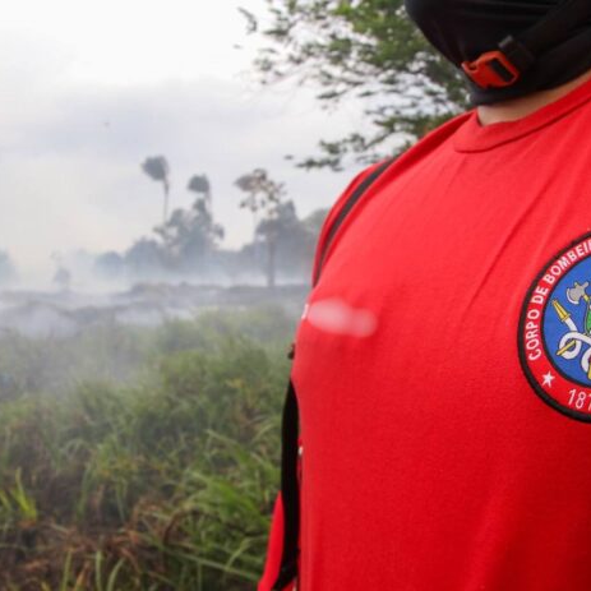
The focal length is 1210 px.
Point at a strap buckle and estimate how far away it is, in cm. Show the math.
Location: (492, 70)
Opposite edges: (462, 68), (520, 73)
Size in pixels = √((520 − 462)² + (73 − 68)²) = 58 px
True size ≈ 3.2 cm
Depth = focal length × true size / size in pixels = 1210 × 3.2 / 58 = 66.8 cm
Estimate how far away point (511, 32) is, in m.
0.682
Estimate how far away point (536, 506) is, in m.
0.571
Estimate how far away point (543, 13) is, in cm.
66.8
